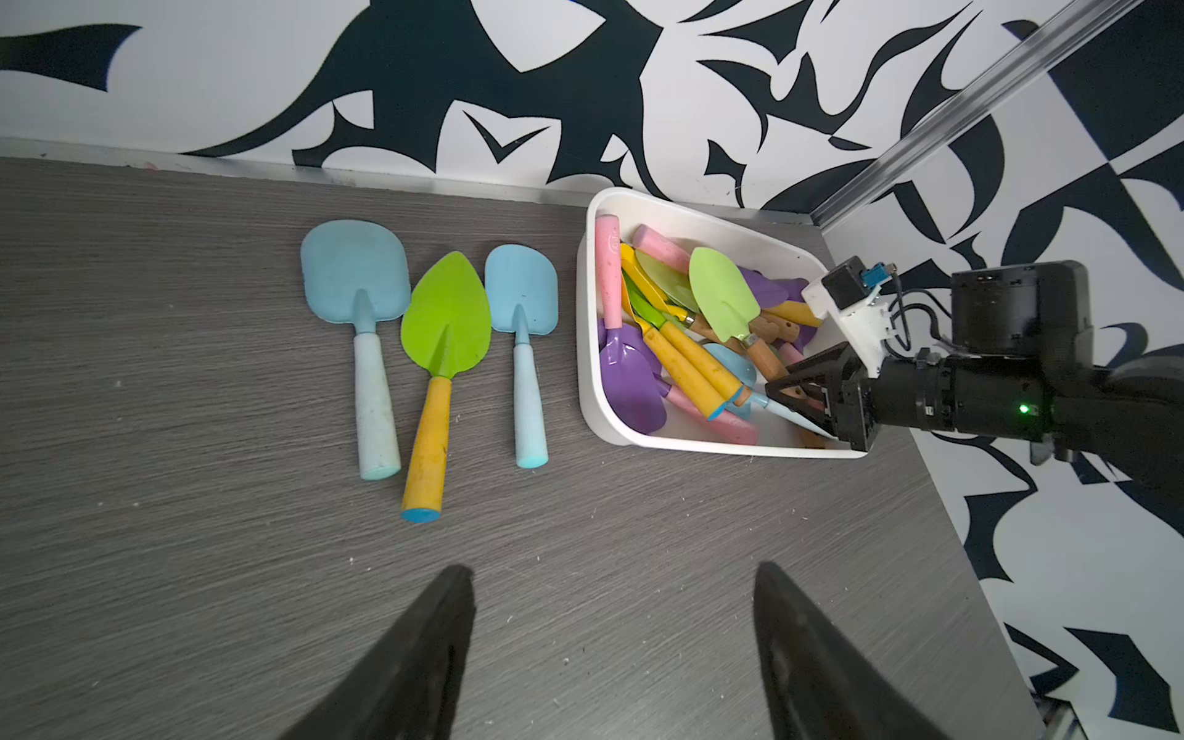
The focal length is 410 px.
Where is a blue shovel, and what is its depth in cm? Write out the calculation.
Pixel: (520, 273)
Edges: (519, 245), (527, 468)
Size in pixels = √((527 - 519)² + (468 - 245)²) = 223 px
Physical size ≈ 20.6 cm
Distance = focal length × physical size / size in pixels = 410 × 20.6 / 223 = 37.9 cm
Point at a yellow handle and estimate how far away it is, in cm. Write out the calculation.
Pixel: (429, 456)
Edges: (420, 521), (435, 377)
Size in pixels = √((435 - 420)² + (521 - 377)²) = 145 px
Physical size ≈ 10.2 cm
Distance = focal length × physical size / size in pixels = 410 × 10.2 / 145 = 28.8 cm
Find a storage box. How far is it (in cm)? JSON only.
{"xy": [754, 250], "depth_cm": 50.8}
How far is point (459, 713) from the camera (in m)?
0.276
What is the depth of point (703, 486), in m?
0.426
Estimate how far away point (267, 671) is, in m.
0.244
